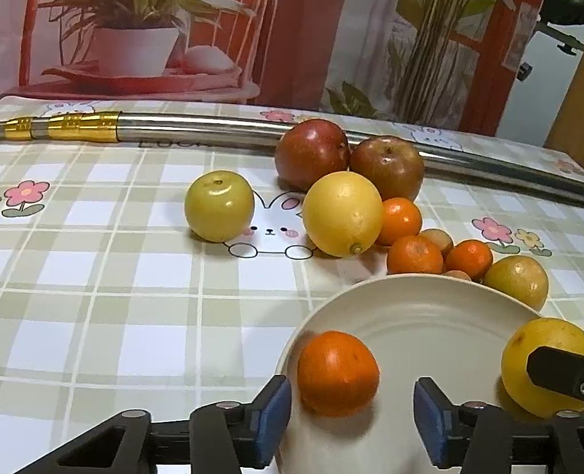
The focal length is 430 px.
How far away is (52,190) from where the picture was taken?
30.2cm

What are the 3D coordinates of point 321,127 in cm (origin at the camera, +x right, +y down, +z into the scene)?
(2.1, -8.6, 32.5)

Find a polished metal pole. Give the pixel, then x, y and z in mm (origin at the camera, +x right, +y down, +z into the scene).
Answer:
[501, 164], at (227, -85, 422)

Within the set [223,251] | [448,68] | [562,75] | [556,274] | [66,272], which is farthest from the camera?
[562,75]

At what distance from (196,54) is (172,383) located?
589mm

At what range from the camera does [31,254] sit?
243mm

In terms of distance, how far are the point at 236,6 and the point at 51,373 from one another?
600 mm

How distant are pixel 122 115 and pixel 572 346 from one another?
0.399 m

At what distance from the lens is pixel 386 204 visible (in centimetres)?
29.9

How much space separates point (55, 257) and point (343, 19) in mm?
592

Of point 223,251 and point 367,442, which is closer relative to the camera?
point 367,442

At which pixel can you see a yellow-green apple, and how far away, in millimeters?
[219, 204], 258 millimeters

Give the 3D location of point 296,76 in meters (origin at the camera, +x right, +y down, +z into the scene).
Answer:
(0.002, -0.278, 0.697)

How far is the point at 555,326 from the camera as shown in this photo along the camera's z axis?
17.6cm

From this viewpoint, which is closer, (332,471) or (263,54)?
(332,471)

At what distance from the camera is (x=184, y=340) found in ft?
0.691

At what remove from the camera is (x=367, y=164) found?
31.6 cm

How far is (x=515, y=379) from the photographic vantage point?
7.10 inches

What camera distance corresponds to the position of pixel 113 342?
0.202 m
